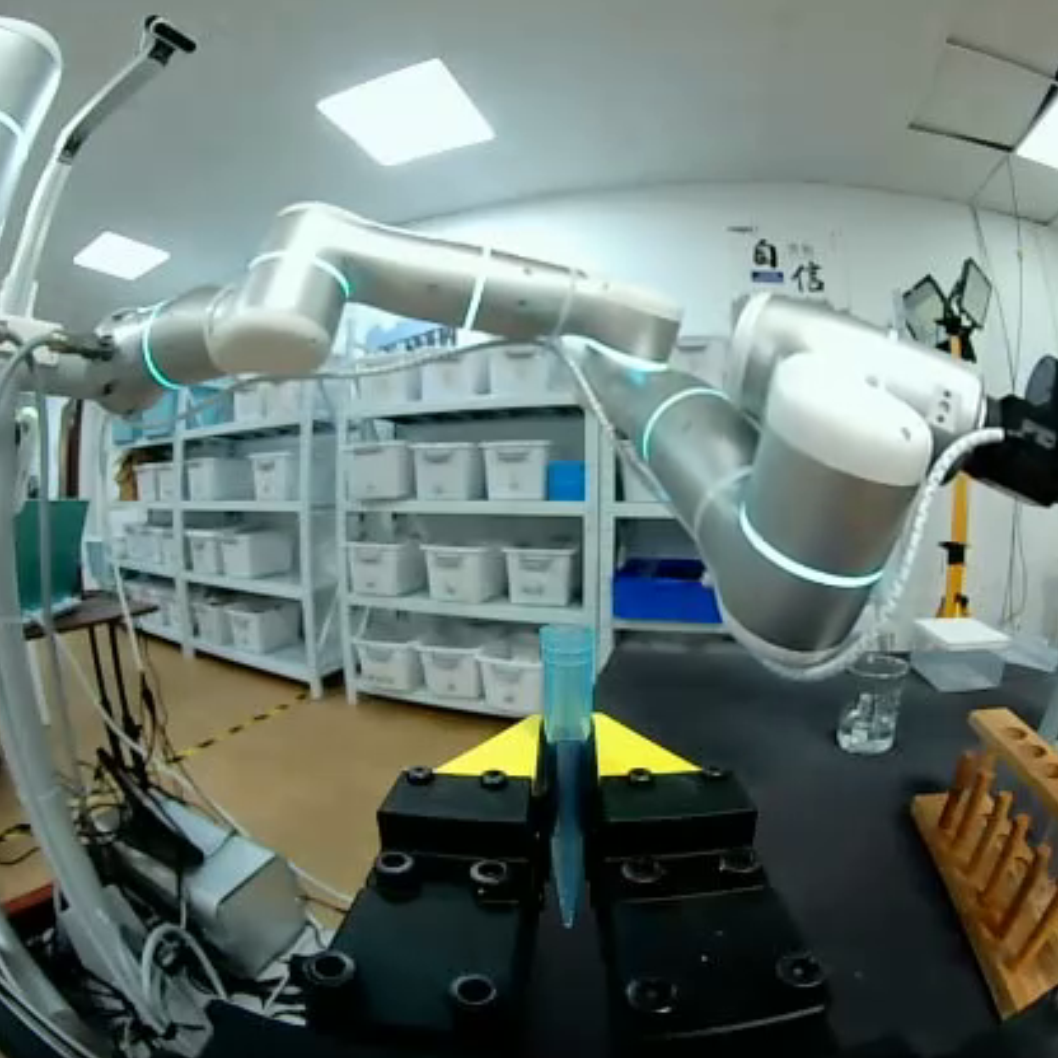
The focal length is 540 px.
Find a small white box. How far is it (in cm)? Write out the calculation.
Pixel: (448, 471)
Edges: (415, 471), (484, 471)
Size in the image = 484 - 415 = 69 px
Physical size ≈ 29.5 cm
Depth = focal length × physical size / size in the image = 540 × 29.5 / 69 = 230.9 cm
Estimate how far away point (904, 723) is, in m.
0.463
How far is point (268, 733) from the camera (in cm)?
188.2
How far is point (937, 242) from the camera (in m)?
2.009
